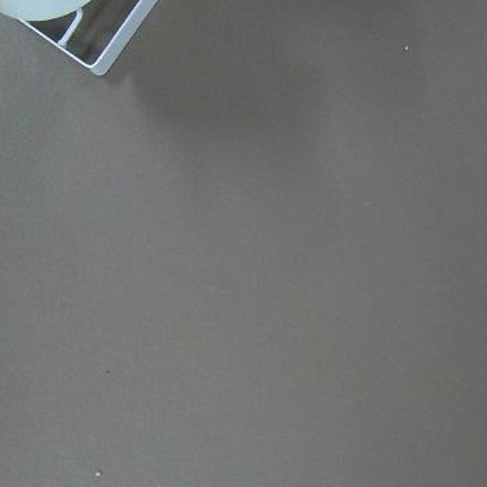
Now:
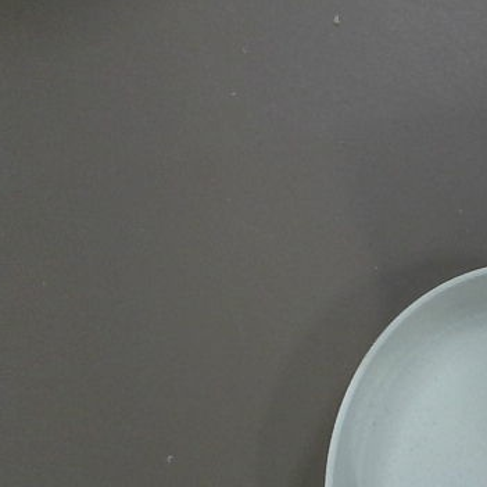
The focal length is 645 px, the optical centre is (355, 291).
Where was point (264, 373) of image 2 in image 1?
out of view
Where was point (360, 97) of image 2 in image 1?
out of view
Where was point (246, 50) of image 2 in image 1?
out of view
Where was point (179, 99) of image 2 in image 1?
out of view
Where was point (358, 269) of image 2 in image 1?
out of view
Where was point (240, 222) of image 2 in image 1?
out of view
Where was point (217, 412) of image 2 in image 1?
out of view
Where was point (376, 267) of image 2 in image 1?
out of view
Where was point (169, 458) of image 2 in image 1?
out of view
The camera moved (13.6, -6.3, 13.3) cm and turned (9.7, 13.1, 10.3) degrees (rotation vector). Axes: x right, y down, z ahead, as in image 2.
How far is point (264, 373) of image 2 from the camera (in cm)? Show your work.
Match in image 1: out of view, so can't triangulate
Depth by eye ≈ 29.0 cm
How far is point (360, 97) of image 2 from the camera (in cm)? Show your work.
Match in image 1: out of view, so can't triangulate
Depth by eye ≈ 32.6 cm
